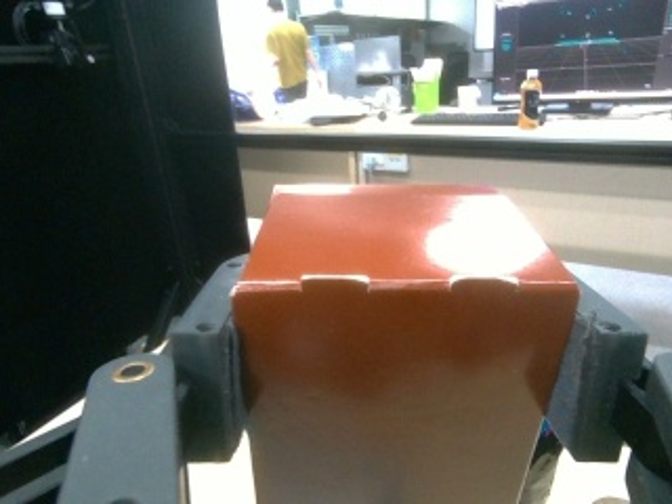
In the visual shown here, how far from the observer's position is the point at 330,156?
1.695 meters

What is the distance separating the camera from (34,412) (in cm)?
125.9

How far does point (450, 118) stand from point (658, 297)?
45.69 inches

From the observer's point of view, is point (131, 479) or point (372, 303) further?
point (372, 303)

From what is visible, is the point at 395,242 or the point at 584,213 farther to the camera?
the point at 584,213

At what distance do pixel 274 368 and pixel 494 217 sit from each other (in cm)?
5.4

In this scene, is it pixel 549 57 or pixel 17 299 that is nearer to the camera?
pixel 17 299

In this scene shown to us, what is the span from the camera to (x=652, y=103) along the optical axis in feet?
4.893

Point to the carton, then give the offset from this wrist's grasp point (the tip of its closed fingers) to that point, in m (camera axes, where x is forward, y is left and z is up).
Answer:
(404,324), offset (-0.037, 0.000, -0.005)

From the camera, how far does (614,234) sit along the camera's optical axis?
4.473 ft

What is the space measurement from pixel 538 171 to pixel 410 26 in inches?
121.63

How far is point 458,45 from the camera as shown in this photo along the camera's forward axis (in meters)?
3.834

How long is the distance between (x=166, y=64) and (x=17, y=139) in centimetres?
42.7

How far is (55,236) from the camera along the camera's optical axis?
1224 mm

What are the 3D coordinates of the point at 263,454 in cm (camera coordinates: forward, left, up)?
(8.7, 1.4, -3.9)

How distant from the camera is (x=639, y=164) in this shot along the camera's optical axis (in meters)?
0.858

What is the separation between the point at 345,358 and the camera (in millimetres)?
77

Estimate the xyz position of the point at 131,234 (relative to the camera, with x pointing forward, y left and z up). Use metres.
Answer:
(1.413, 0.628, 0.055)
